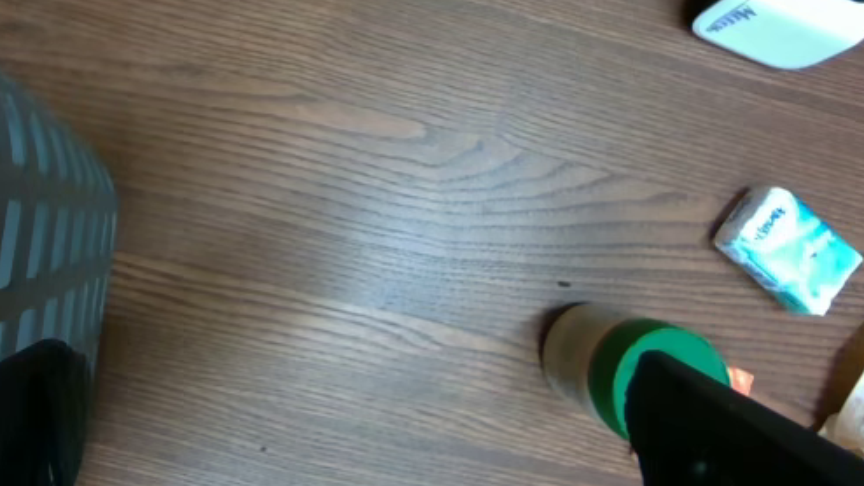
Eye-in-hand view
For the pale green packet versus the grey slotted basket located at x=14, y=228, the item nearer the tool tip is the grey slotted basket.
